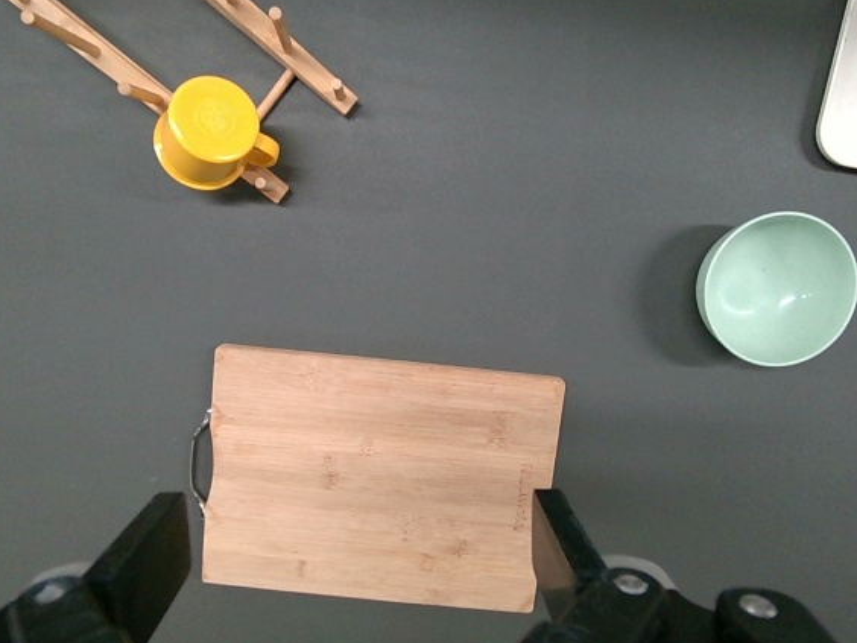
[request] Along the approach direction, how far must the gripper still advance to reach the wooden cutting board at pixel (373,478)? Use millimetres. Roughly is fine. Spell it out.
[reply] Three hundred eighty-eight millimetres.
